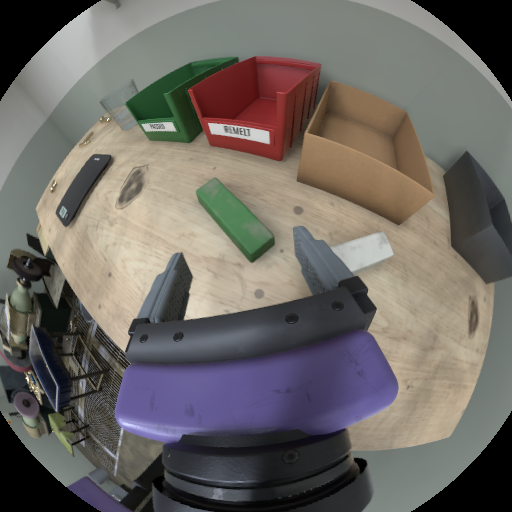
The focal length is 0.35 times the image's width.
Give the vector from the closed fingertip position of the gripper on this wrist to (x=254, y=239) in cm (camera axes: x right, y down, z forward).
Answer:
(1.3, -1.5, 3.8)

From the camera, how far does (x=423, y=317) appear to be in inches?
6.94

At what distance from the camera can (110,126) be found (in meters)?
0.41

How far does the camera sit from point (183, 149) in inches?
11.56

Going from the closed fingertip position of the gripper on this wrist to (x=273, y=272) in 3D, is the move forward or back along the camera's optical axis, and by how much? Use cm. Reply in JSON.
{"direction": "forward", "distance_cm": 6.1}

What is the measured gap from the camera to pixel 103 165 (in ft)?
0.97

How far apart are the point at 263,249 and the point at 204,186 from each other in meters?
0.11

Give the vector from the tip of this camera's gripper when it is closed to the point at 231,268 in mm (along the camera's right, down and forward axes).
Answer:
(-16, 18, 66)

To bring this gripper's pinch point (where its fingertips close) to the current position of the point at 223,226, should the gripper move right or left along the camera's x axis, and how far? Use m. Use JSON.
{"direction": "left", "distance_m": 0.024}

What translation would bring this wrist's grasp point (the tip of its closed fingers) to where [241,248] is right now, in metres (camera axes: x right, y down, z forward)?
(-0.002, -0.006, 0.052)

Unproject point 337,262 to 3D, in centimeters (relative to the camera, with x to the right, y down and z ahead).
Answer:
(4.6, 0.4, 9.5)

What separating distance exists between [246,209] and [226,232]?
0.126ft

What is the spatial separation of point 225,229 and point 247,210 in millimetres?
35

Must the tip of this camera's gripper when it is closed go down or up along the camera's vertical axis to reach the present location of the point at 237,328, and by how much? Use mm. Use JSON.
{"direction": "down", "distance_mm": 28}

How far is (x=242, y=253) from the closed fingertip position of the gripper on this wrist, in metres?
0.07

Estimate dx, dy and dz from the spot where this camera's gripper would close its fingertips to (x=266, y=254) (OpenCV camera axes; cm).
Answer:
(2.7, 0.1, 6.8)

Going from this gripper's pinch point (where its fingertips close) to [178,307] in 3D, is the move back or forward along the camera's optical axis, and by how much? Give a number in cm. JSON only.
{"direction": "back", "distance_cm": 3.8}

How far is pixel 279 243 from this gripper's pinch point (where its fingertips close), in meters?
0.08

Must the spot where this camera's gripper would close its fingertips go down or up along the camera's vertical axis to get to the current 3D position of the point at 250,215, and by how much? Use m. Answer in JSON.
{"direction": "up", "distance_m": 0.043}

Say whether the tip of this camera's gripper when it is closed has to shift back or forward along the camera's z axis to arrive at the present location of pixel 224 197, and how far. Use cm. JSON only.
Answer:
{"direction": "forward", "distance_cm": 5.7}
